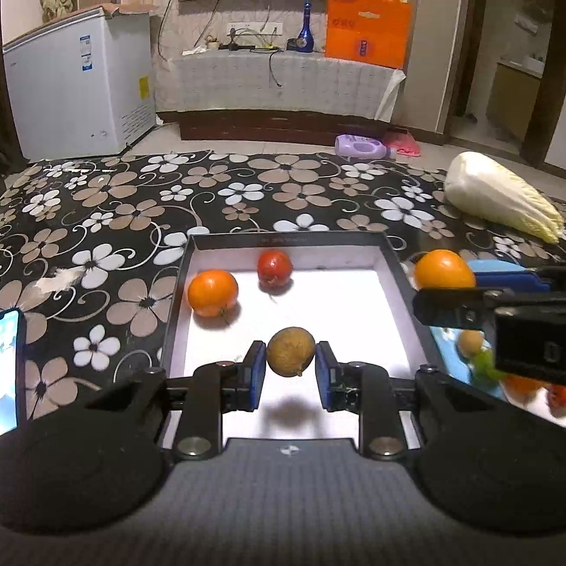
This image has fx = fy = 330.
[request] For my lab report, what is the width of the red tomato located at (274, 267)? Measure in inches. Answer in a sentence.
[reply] Side to side, the width of the red tomato located at (274, 267) is about 1.2 in.
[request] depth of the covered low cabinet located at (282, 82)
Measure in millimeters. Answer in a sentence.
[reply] In camera coordinates, the covered low cabinet located at (282, 82) has a depth of 1460 mm.
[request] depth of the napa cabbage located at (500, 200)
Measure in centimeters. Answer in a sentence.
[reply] The range from the camera to the napa cabbage located at (500, 200) is 36.0 cm.
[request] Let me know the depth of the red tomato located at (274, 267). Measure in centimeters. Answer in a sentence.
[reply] In camera coordinates, the red tomato located at (274, 267) has a depth of 26.7 cm.
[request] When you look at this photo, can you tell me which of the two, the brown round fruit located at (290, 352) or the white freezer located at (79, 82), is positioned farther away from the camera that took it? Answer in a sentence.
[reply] Given the brown round fruit located at (290, 352) and the white freezer located at (79, 82), the farther one from the lens is the white freezer.
